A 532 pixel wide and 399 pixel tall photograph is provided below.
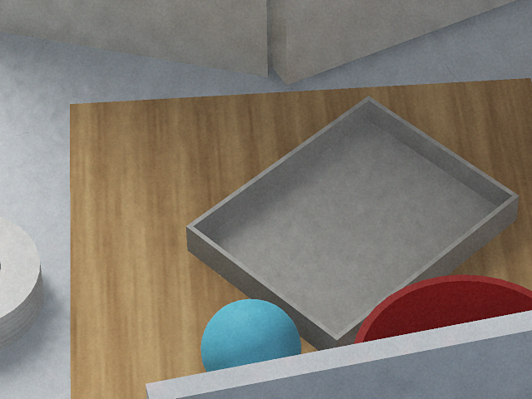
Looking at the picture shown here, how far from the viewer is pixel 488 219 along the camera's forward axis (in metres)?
0.837

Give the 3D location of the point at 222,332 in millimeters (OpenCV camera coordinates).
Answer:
(-17, 52, 770)

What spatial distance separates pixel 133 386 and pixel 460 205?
168 mm

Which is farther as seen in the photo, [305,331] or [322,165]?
[322,165]

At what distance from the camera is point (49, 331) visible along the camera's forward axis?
819mm

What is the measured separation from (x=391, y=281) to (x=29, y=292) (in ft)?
0.494

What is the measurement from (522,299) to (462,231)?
0.424 feet

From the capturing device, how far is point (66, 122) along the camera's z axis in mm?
904

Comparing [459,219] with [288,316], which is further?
[459,219]

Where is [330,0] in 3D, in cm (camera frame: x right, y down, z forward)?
(2.9, -9.0, 89.1)

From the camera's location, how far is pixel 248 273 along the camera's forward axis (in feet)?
2.684

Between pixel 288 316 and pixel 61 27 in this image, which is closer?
pixel 288 316

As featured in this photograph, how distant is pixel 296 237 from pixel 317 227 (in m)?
0.011

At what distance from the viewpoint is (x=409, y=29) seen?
93.1 cm

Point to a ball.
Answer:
[248, 335]

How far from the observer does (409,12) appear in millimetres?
922

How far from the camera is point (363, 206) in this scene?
86.0 centimetres

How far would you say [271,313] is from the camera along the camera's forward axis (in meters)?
0.773
